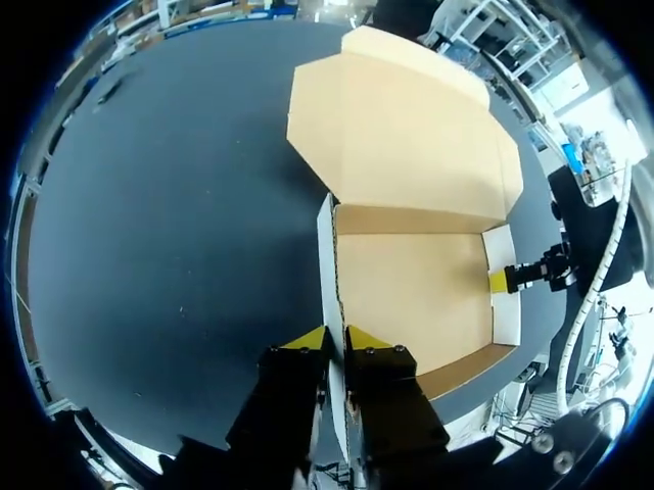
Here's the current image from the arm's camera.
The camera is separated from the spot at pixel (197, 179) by 15 cm.
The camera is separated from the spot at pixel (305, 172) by 18 cm.
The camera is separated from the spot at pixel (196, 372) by 13 cm.
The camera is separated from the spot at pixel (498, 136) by 17 cm.
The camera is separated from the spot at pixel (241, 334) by 14 cm.
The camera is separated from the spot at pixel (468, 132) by 16 cm.
